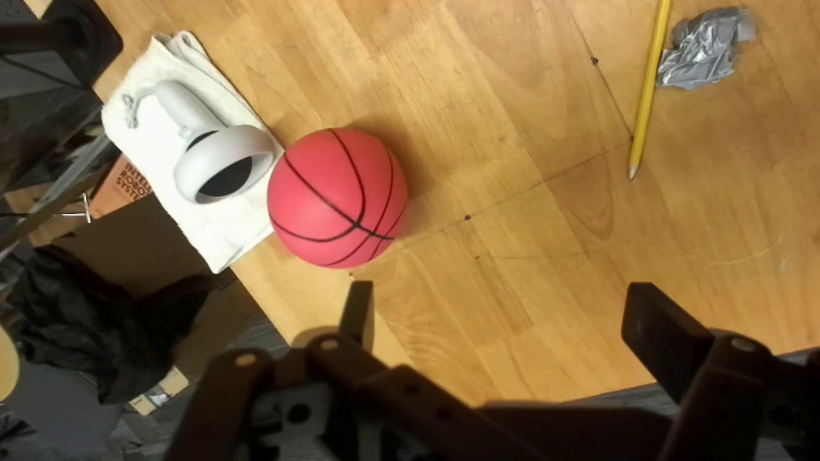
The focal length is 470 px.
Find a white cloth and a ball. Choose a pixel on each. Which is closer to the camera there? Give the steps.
White cloth: pixel (223, 226), depth ≈ 53.1 cm
Ball: pixel (337, 186), depth ≈ 35.1 cm
Comparison: 35.1 < 53.1
Answer: ball
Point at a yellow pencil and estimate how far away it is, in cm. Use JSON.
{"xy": [658, 36], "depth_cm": 32.9}
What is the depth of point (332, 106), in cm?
43.9
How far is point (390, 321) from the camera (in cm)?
53.0
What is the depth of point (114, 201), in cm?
108.2
